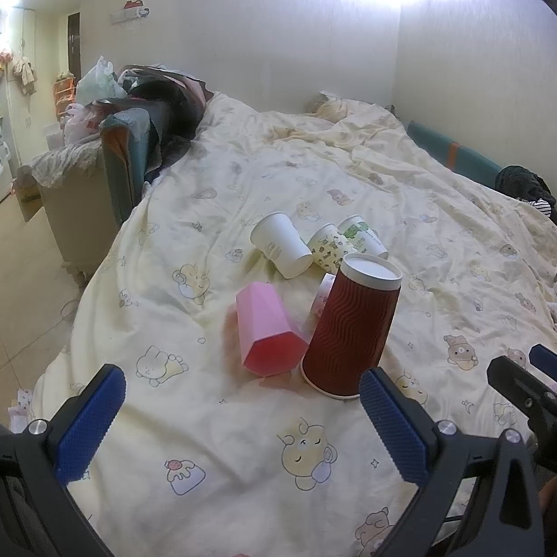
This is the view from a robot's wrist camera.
Where in the image do you see a dark red ribbed paper cup, and how far from the camera (in cm)?
=> (352, 329), 22.9 centimetres
I need the width of the pink faceted cup. Use cm. Reply in plain English.
=> roughly 5.6 centimetres
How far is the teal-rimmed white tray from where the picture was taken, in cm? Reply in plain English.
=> I can't tell, because I don't see any teal-rimmed white tray.
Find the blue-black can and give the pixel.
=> No blue-black can in view, so I can't say.
